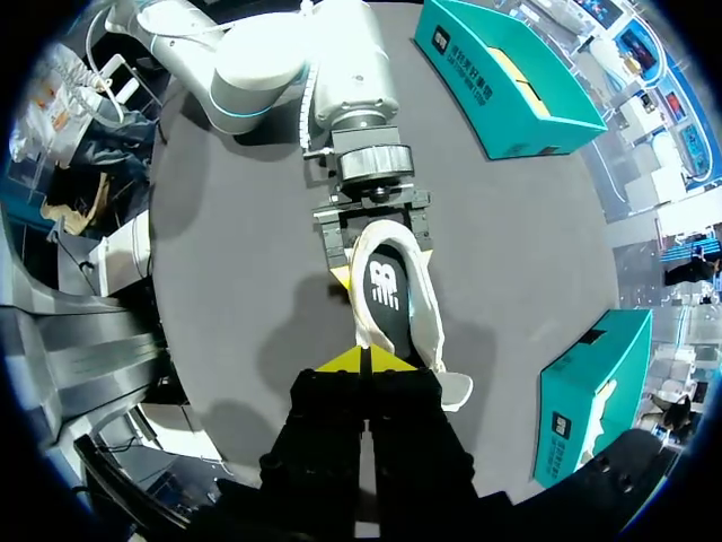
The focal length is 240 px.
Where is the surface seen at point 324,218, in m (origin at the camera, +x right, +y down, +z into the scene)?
(-0.042, -0.046, 0.252)

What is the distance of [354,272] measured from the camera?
0.226m

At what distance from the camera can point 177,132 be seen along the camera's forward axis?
321mm

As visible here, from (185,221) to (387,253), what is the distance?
0.323 meters

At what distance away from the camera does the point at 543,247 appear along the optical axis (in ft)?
1.119

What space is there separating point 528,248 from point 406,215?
0.241 m

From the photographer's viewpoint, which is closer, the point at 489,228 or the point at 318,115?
the point at 318,115

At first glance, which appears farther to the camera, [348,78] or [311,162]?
[311,162]

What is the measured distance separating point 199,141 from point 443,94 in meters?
0.470

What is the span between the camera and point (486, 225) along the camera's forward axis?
337 mm

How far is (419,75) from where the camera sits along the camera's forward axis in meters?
0.363

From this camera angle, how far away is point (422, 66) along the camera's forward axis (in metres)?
0.367

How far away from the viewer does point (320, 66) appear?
0.196m

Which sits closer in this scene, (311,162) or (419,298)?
(419,298)

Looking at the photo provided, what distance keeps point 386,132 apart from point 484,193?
21.6 centimetres

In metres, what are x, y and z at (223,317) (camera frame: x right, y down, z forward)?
(-0.202, 0.082, 0.299)

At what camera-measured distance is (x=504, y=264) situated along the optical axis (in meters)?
0.333

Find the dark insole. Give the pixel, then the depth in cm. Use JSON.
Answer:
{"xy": [381, 283], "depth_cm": 27.8}
